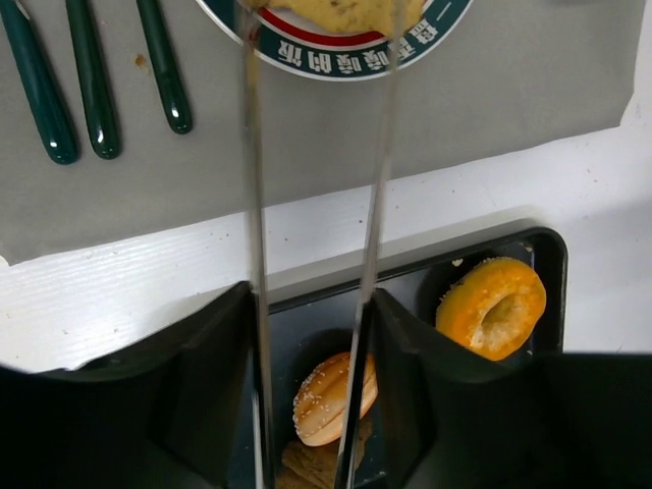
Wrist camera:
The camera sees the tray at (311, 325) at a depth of thirty-one centimetres.
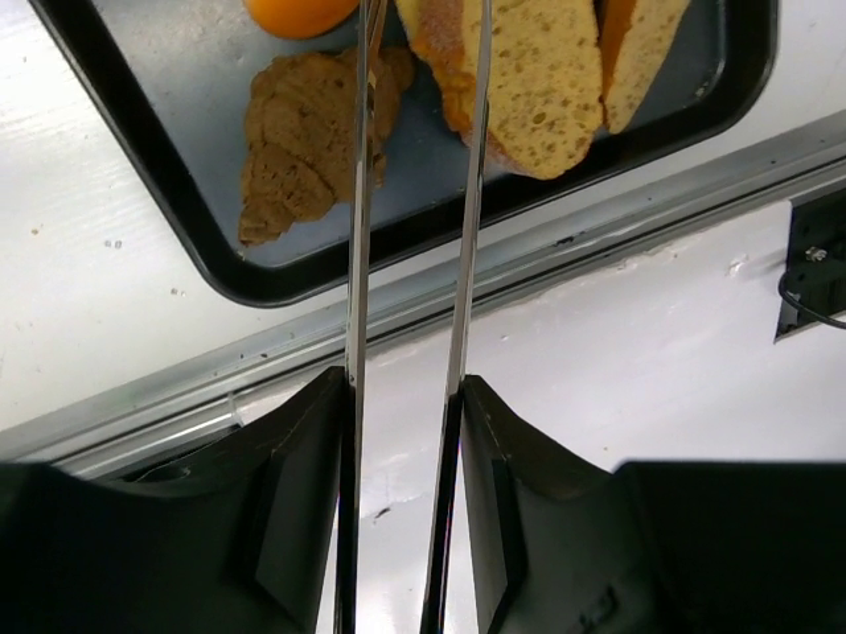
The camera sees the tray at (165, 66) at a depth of twenty-five centimetres.
